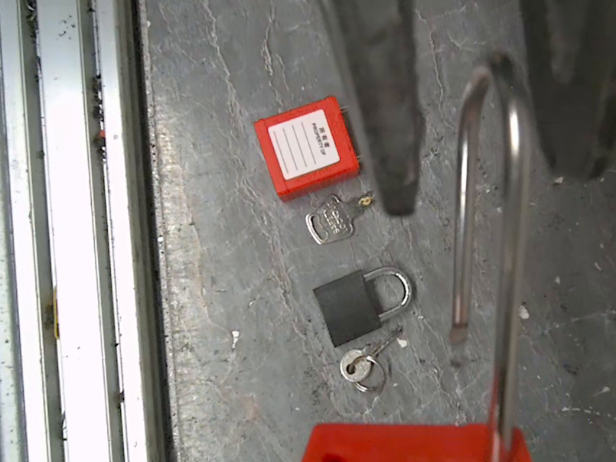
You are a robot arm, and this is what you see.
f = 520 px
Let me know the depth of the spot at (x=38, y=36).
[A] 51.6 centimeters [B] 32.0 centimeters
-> [B] 32.0 centimeters
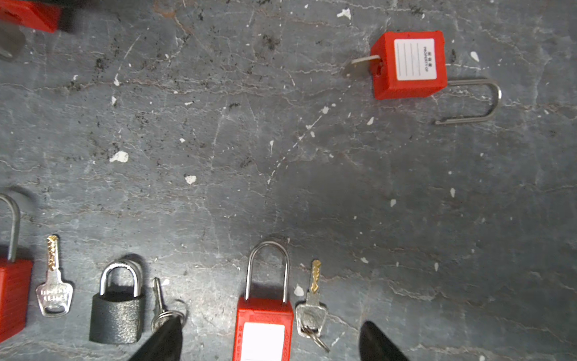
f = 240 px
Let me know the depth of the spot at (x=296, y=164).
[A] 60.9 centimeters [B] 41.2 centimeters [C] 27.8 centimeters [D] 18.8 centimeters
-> [D] 18.8 centimeters
